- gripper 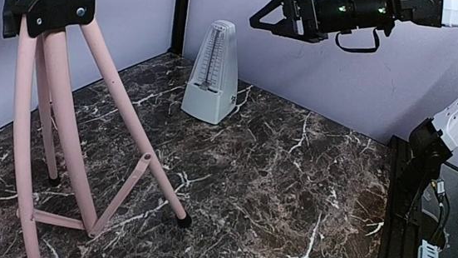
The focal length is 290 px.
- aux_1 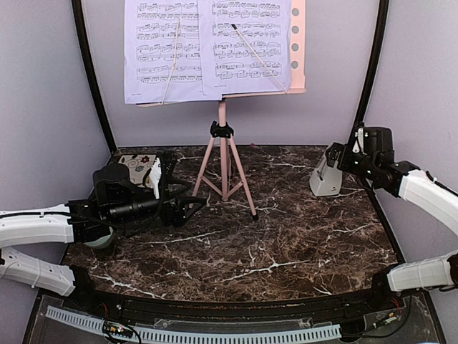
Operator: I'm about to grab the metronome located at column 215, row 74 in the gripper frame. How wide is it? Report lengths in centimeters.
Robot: 9.8 centimeters
